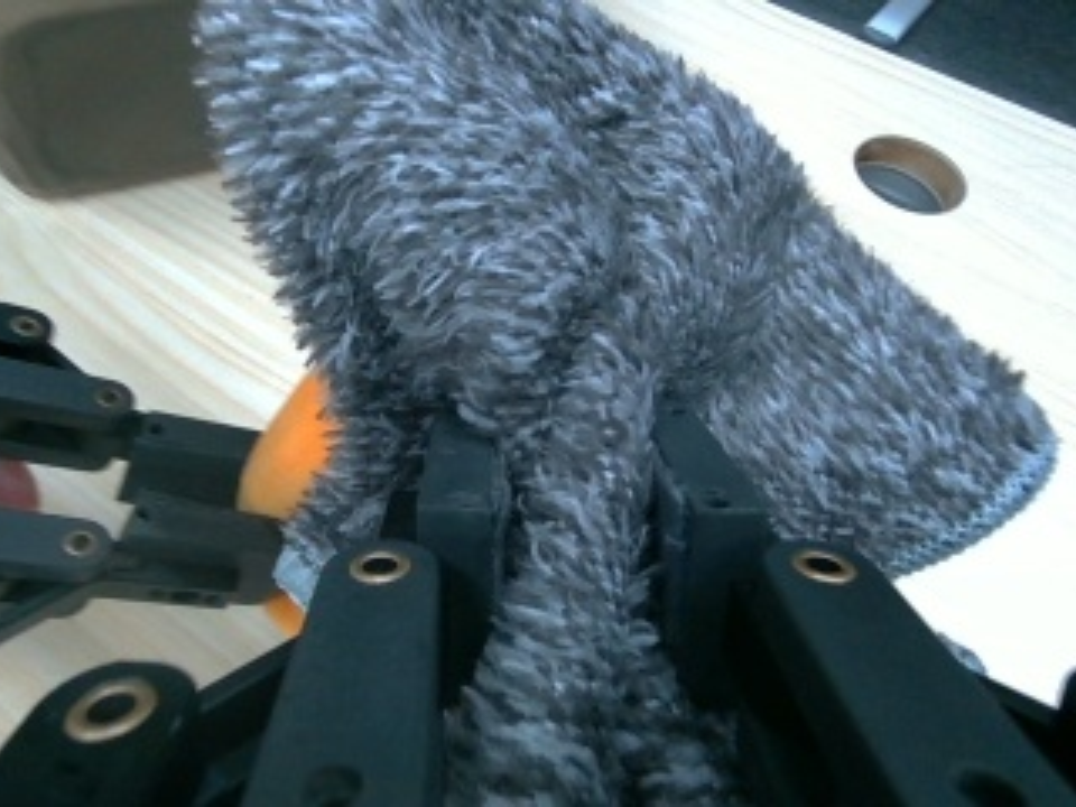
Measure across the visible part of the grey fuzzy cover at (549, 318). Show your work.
Real size: about 9.1 cm
Edge pixels: (288, 590), (751, 111)
Apparent size = sqrt((751 - 288)^2 + (590 - 111)^2) = 666 px
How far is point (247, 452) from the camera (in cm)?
15.2
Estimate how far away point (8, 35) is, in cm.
22.7
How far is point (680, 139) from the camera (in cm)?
9.8
